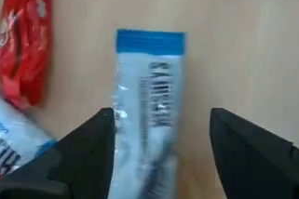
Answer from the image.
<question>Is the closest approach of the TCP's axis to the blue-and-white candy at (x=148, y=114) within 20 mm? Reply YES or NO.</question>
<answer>YES</answer>
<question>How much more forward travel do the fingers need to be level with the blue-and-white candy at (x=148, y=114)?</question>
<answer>Roughly 1.9 cm ahead of the tips.</answer>
